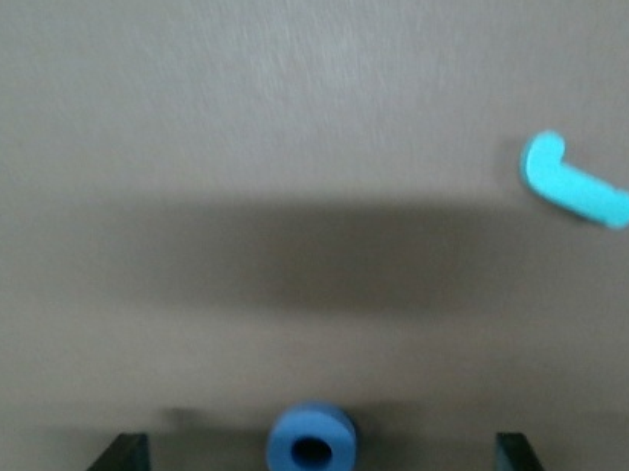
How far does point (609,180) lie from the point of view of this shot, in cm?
15.4 cm.
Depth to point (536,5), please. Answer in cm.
Maybe 14.9 cm.
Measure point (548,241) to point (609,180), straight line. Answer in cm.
About 2.3 cm.
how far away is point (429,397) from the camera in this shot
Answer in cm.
About 16.7 cm from the camera.
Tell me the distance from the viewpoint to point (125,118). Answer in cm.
The camera is 16.0 cm from point (125,118).
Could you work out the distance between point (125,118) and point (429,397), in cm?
My estimate is 11.3 cm.
